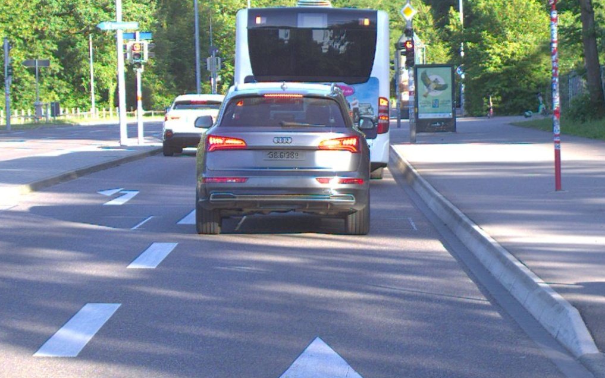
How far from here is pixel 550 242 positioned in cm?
1817

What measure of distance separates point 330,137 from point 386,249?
181 centimetres

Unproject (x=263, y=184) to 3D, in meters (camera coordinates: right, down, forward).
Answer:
(-0.40, -0.04, 21.05)

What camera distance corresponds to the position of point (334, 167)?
69.4 feet

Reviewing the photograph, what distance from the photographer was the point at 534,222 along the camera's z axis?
68.3 feet

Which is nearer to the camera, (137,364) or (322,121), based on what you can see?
(137,364)

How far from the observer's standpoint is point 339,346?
1241cm

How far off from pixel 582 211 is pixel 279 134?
3.54 meters

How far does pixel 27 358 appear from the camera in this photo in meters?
11.7

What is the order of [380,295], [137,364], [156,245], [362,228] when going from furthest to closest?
[362,228] > [156,245] > [380,295] > [137,364]

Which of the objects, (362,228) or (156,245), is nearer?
(156,245)

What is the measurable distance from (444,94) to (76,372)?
193 feet

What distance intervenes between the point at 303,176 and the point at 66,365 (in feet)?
32.0

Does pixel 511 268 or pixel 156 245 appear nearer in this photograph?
pixel 511 268

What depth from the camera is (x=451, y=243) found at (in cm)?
2063

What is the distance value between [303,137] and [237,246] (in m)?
1.55

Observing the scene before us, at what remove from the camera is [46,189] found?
31.0 m

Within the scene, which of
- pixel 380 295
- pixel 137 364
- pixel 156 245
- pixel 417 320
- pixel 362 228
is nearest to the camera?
pixel 137 364

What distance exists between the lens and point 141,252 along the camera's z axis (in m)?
19.3

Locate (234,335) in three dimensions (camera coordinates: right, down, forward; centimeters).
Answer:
(-43, 92, 1289)

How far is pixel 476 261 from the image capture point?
1852 centimetres

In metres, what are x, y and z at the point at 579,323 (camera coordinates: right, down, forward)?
(1.72, 0.83, 12.68)

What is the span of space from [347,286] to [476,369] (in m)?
4.82
